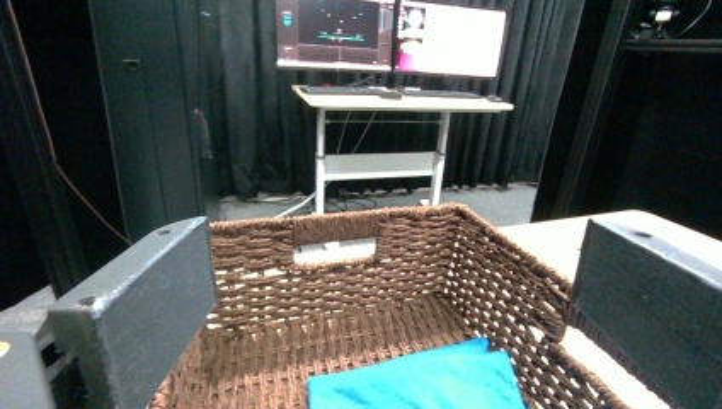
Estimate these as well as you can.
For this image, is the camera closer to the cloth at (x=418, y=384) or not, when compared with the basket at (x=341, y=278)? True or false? true
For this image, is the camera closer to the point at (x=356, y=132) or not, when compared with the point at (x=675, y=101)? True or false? false
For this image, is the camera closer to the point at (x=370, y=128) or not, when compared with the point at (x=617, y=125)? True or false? false
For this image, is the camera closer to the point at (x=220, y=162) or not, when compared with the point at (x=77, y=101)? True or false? false
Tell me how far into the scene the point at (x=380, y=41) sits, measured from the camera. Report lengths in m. 1.93m
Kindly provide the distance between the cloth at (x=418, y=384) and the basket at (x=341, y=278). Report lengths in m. 0.13m
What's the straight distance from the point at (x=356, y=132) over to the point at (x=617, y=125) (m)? 1.35m
